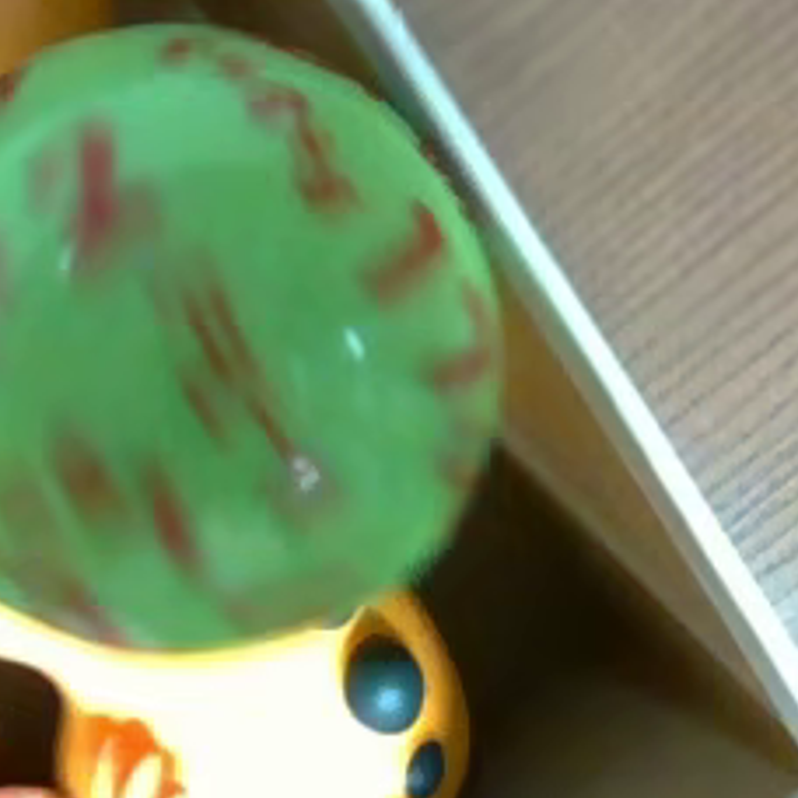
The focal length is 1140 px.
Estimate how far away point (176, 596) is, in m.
0.103
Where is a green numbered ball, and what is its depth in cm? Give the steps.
Pixel: (187, 327)
Opposite edges: (180, 26), (180, 649)
Apparent size = 649 - 26 = 623 px
Actual size ≈ 5.7 cm
Depth = focal length · actual size / apparent size = 1140 · 5.7 / 623 = 10.4 cm
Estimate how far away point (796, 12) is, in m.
0.219
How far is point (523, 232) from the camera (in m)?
0.113
